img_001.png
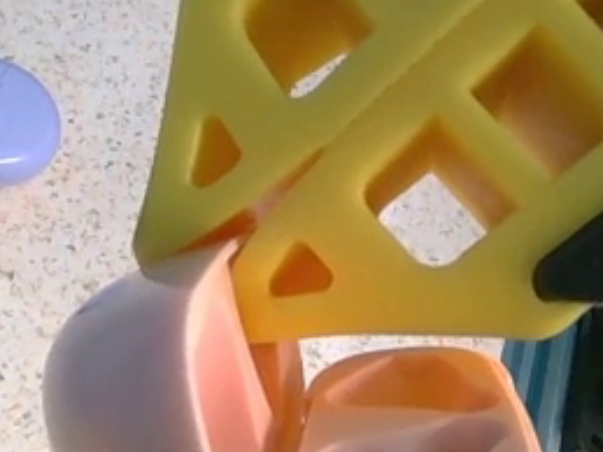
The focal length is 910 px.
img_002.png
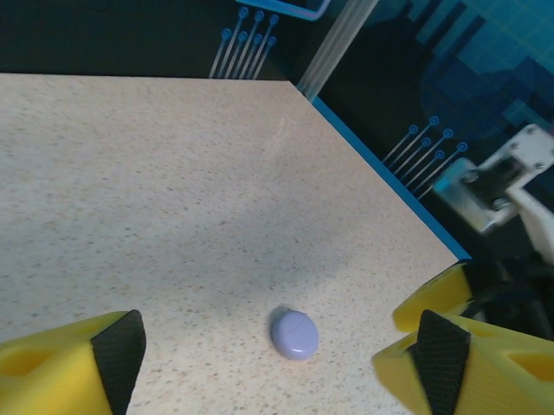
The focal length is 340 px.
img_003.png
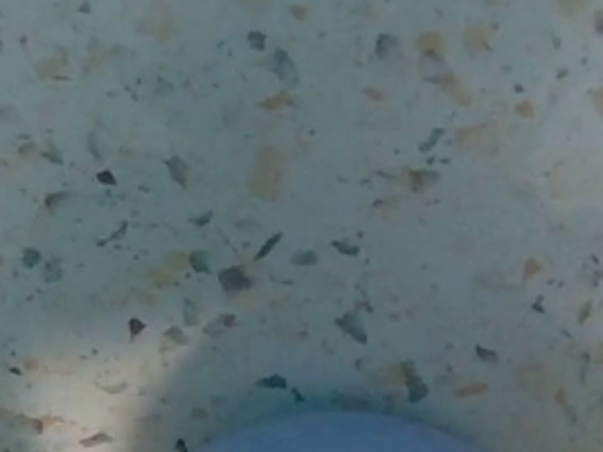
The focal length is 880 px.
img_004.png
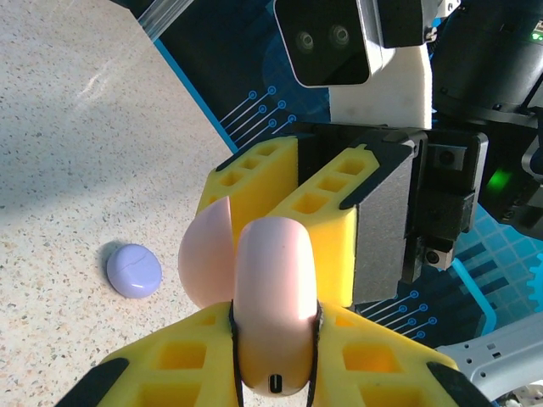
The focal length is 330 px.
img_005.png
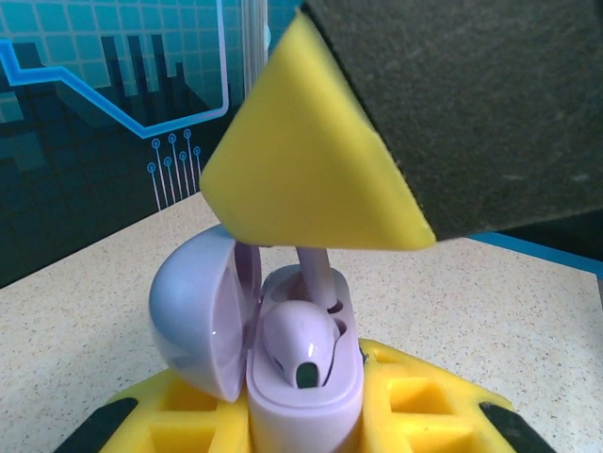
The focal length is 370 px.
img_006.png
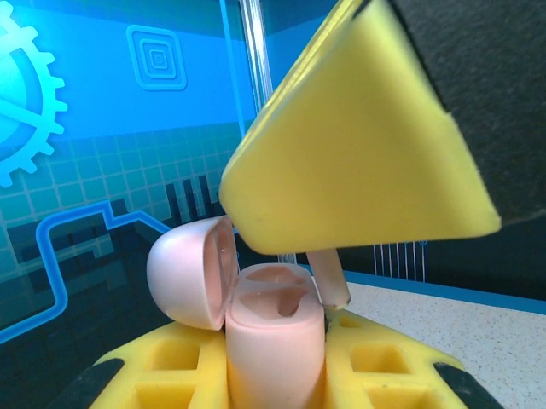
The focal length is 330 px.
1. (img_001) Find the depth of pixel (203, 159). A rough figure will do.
Around 83 mm.
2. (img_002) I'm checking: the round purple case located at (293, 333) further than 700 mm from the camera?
Nope
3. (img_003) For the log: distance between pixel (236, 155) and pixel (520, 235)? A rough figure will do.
About 28 mm, straight-line.
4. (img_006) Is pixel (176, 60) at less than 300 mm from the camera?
Nope
